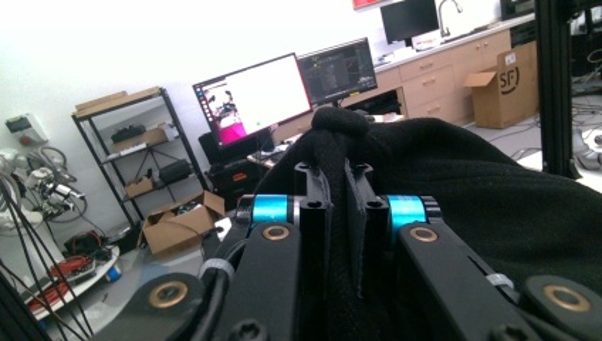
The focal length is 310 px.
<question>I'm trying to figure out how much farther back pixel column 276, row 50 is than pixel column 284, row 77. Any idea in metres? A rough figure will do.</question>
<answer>Estimated 1.1 m.</answer>
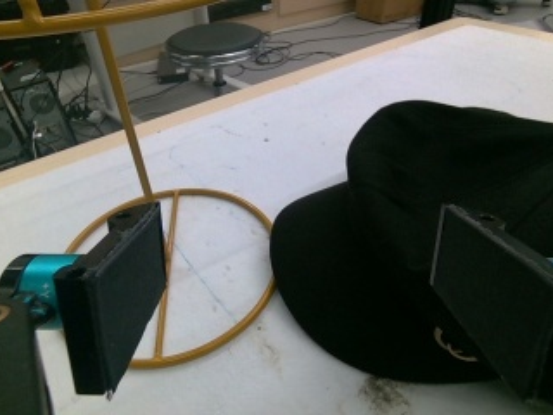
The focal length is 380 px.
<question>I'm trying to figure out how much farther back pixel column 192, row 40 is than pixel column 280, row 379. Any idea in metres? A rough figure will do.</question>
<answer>Estimated 1.0 m.</answer>
